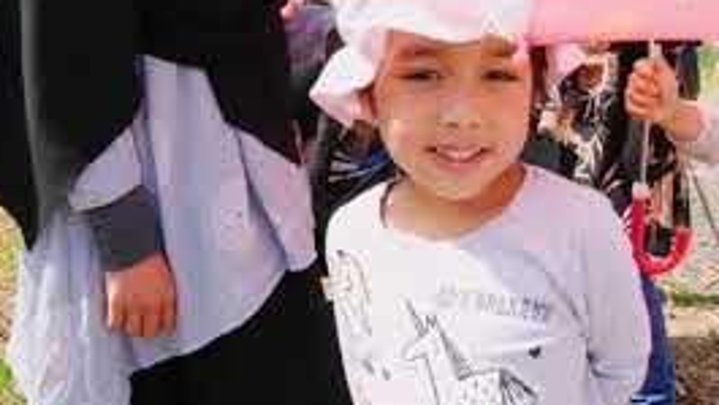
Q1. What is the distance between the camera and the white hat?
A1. 114.1 cm, roughly.

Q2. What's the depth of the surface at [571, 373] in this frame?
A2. 117.2 cm.

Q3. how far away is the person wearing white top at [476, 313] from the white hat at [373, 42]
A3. Approximately 29.4 cm.

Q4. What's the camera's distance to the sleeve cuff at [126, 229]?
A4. Estimated at 118.4 cm.

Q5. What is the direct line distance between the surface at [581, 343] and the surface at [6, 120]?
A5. It's about 63.4 cm.

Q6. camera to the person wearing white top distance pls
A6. It's 115.3 cm away.

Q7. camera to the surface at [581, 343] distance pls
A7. Depth: 117.9 cm.

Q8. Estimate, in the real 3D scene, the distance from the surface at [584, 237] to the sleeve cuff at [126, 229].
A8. roughly 47.7 cm

